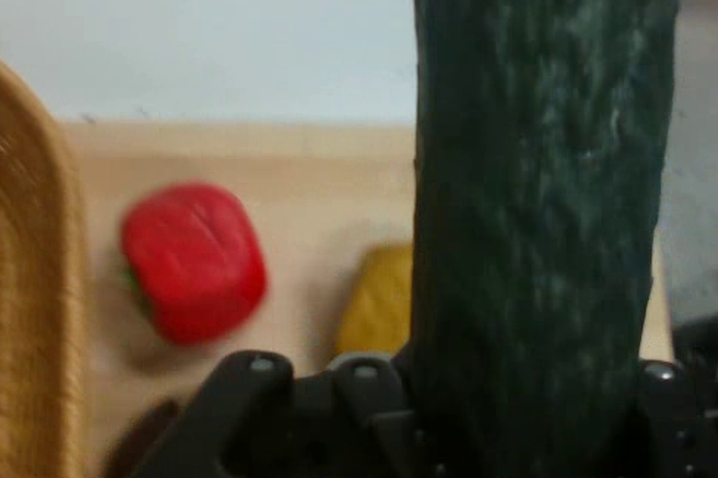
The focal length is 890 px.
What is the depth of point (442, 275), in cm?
11.7
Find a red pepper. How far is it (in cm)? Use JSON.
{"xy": [190, 240], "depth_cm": 41.3}
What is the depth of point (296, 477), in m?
0.139
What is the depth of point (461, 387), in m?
0.119
